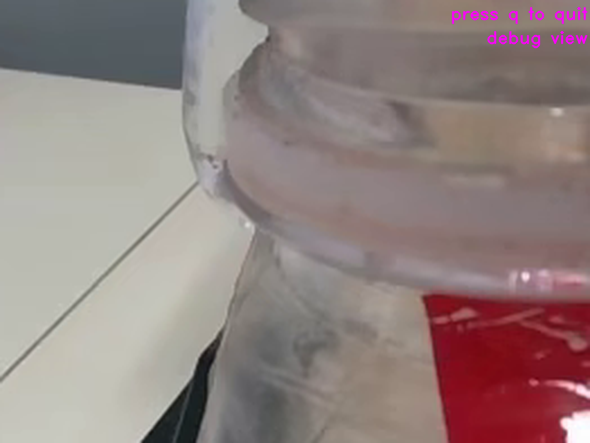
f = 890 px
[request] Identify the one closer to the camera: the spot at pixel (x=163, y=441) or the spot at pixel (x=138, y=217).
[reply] spot at pixel (x=163, y=441)
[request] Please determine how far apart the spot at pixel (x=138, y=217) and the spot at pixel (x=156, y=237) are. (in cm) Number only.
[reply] 2.6
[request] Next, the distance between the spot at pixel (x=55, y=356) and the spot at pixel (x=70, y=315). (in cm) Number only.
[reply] 2.9
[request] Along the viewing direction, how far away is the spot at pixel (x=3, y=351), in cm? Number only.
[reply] 37.3
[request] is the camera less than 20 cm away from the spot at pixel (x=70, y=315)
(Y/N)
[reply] N
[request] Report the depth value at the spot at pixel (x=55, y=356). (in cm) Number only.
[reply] 36.6
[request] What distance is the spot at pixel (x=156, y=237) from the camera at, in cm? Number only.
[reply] 44.8
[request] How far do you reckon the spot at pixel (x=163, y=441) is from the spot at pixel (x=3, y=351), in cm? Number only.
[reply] 32.1
